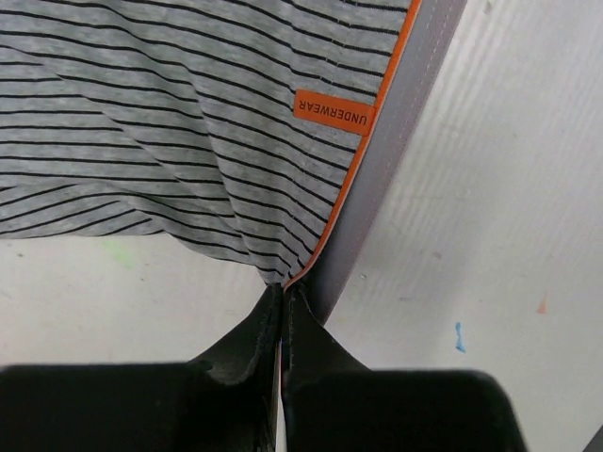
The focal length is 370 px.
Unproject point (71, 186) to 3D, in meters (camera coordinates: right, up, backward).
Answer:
(-0.099, 0.018, -0.153)

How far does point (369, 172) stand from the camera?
144 mm

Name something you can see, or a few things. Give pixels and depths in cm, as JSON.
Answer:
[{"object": "fabric", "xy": [189, 141], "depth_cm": 14.5}]

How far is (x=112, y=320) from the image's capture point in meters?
0.177

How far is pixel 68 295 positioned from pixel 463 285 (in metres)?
0.182

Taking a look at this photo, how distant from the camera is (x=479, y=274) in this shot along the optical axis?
0.501 feet

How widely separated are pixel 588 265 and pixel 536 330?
0.035 meters

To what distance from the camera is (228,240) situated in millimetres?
156

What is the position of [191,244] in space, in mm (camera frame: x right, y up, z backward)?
(-50, -7, -157)

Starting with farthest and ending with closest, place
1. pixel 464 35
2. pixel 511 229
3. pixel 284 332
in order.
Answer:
1. pixel 511 229
2. pixel 464 35
3. pixel 284 332

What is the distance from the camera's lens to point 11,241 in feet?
0.550

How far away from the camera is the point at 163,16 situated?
12.8cm

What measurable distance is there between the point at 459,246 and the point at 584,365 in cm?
8.2

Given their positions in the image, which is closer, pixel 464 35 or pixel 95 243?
pixel 464 35

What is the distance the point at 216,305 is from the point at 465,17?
5.92 inches

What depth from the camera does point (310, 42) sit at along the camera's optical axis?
13.0 cm

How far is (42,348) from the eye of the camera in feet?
0.614
